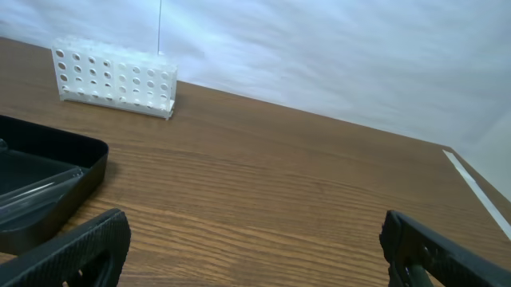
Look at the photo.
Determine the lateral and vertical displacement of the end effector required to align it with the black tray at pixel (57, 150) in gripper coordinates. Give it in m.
left: 0.244 m, down: 0.081 m

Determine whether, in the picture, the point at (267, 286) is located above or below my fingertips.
below

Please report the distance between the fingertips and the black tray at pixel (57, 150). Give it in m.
0.324 m

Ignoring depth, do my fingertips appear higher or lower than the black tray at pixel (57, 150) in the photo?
lower

